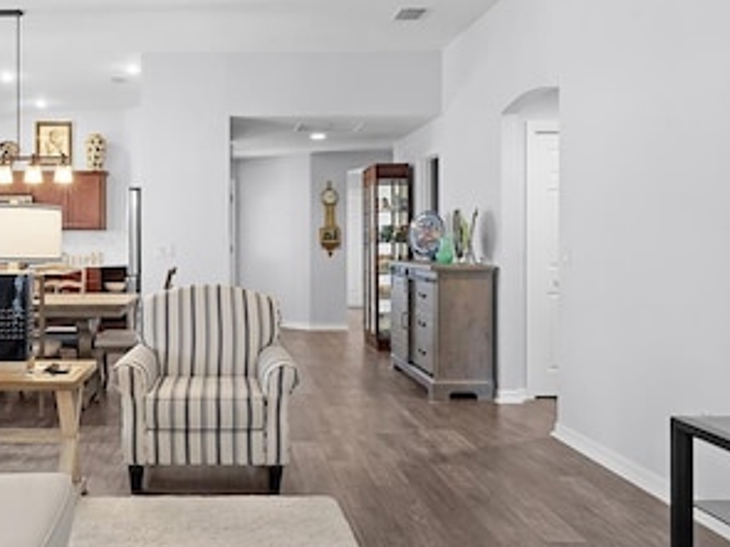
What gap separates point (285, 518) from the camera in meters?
3.44

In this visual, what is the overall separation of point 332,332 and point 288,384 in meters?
7.01

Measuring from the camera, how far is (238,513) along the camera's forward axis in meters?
3.48

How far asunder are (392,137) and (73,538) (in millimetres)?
7201

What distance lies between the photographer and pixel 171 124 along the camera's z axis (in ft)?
22.8

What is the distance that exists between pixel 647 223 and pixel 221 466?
7.42 feet

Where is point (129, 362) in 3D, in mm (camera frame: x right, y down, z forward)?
(-1072, 407, 3703)

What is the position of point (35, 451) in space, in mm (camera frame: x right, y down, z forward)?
(-1807, 985, 4387)

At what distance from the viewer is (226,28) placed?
249 inches

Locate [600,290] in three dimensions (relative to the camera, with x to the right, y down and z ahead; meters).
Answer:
(1.17, 0.09, 4.61)

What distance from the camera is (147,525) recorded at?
3.27 meters

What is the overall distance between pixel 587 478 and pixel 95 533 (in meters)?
2.38

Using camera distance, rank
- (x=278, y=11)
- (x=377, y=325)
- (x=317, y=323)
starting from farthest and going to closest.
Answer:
(x=317, y=323) > (x=377, y=325) > (x=278, y=11)

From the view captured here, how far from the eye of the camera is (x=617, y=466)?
4.40 m

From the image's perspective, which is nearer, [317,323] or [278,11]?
[278,11]

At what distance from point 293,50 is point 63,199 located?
389 centimetres

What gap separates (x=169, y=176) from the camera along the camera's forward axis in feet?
22.8

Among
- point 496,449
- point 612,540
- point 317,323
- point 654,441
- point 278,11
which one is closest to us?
point 612,540

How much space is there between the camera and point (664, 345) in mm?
3992

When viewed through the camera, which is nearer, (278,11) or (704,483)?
(704,483)

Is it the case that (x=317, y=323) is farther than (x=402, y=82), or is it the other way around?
(x=317, y=323)

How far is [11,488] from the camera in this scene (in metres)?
2.20

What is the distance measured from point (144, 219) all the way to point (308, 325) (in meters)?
4.51
